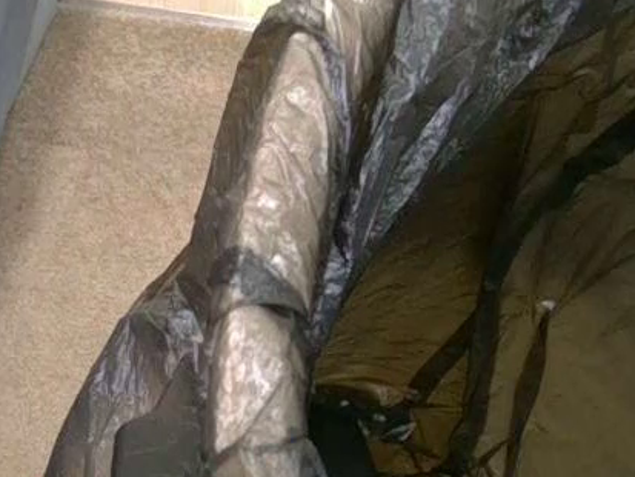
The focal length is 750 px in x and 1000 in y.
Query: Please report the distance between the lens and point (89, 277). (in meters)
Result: Approximately 0.702 meters.
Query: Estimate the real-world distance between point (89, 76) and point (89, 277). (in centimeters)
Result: Approximately 27.7 centimeters.
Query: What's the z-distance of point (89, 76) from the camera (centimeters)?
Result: Approximately 90.5 centimeters.
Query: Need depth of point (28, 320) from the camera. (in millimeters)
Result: Approximately 658 millimeters.
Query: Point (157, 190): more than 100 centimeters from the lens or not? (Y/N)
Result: N.
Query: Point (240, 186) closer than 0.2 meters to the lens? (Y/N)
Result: Y.
